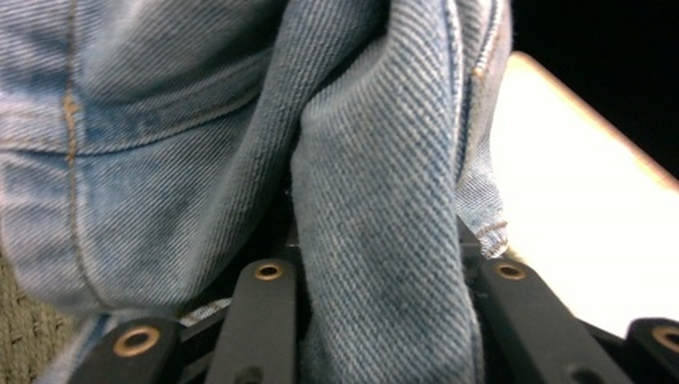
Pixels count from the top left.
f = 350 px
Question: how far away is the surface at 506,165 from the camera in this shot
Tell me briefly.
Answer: Roughly 42.6 cm from the viewpoint.

